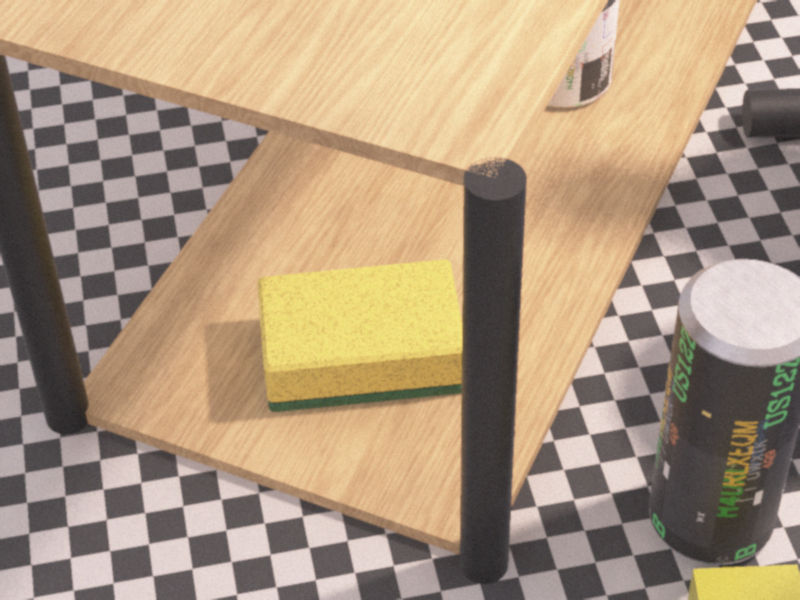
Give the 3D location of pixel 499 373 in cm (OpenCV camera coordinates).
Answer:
(3.5, 2.6, 60.3)

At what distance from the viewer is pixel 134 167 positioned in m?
0.879

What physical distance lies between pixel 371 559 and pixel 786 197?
29.9 centimetres

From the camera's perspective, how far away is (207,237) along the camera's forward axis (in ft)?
2.729

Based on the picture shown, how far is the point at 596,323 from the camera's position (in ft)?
2.586

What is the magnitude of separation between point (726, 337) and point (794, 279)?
1.60 inches

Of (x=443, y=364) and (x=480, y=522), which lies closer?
(x=480, y=522)

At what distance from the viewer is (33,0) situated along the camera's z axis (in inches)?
24.29

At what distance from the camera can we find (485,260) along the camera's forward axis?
0.561 metres

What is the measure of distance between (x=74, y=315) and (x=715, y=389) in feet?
1.080

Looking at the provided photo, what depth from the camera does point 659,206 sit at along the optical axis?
2.793ft

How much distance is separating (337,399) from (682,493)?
163 mm

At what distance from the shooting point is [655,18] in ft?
3.095

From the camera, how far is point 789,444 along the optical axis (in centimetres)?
65.5

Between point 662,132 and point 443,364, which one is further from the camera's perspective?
point 662,132

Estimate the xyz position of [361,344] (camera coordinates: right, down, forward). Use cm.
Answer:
(-1.7, 1.9, 74.1)

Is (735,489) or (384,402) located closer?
(735,489)
